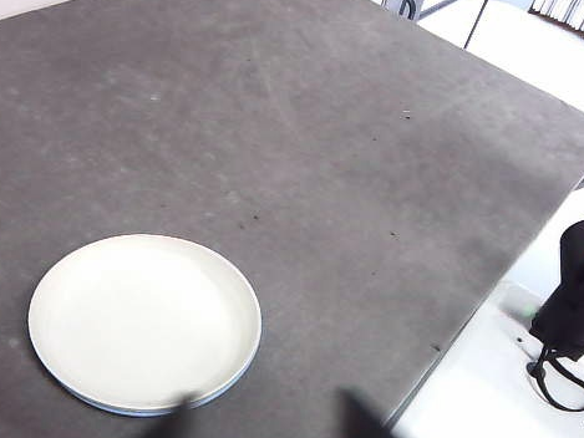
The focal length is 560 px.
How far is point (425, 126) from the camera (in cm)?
84.7
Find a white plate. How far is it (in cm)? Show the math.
Position in the image: (145, 320)
Opposite edges: (29, 325), (260, 325)
Size in the image = 260 - 29 = 231 px
True size ~ 21.0 cm
Depth = focal length * true size / size in the image = 560 * 21.0 / 231 = 50.9 cm
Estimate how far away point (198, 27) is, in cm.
92.5
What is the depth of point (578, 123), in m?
0.923
